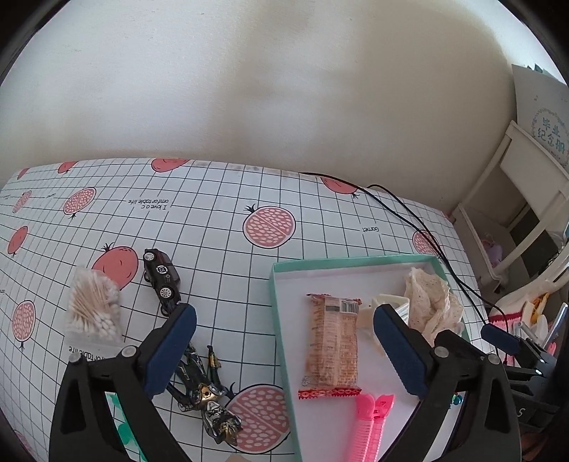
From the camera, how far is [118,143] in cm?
34.6

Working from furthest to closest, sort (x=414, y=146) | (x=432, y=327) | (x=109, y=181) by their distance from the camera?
(x=414, y=146)
(x=109, y=181)
(x=432, y=327)

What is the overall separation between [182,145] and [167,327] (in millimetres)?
405

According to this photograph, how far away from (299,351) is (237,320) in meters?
0.064

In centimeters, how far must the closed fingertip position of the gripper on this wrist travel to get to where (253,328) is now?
8.1

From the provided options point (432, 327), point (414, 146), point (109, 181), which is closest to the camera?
point (432, 327)

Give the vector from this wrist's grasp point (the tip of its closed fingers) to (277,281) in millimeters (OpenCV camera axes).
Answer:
(-6, 2, 85)

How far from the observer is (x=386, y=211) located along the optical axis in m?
0.336

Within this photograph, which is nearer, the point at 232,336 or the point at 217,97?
the point at 232,336

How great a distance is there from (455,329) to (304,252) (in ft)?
0.658

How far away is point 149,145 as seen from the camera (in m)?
0.362

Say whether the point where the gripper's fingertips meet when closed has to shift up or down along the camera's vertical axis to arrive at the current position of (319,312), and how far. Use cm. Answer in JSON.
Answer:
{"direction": "down", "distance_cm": 2.8}

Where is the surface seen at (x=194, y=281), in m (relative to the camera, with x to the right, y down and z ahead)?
(-0.091, 0.038, 0.209)

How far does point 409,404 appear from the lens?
0.155 m

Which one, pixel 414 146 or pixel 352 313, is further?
pixel 414 146

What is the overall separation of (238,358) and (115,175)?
13.86 inches

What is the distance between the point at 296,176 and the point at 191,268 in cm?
21.7

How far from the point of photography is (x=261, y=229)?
0.265m

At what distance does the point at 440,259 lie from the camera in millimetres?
295

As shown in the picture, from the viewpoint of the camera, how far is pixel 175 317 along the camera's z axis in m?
0.085

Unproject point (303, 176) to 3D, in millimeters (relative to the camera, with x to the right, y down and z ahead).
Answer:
(32, -110, 341)

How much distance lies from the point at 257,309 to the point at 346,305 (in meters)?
0.085

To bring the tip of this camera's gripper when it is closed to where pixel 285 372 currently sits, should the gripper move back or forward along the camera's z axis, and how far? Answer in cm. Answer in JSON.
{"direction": "forward", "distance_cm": 2.1}

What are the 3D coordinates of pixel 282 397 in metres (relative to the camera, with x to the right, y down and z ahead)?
(-0.001, 0.134, 0.157)

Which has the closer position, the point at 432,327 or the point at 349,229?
the point at 432,327

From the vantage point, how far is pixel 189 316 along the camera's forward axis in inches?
3.76

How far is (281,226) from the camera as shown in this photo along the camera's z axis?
272mm
